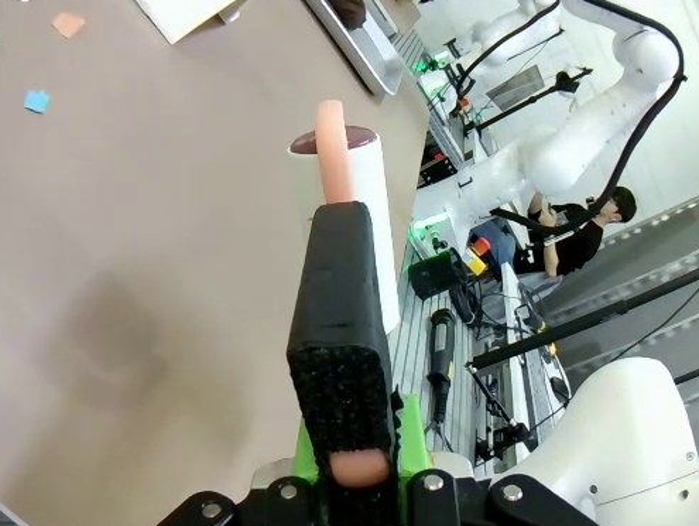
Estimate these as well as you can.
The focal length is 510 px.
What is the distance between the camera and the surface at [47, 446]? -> Seen from the camera, the surface at [47, 446] lies at a depth of 19.2 cm.
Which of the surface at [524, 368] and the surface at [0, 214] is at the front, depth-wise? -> Depth-wise, of the surface at [524, 368] and the surface at [0, 214], the nearer is the surface at [0, 214].
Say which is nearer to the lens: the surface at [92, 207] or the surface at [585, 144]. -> Comparing the surface at [92, 207] and the surface at [585, 144], the smaller distance from the camera belongs to the surface at [92, 207].
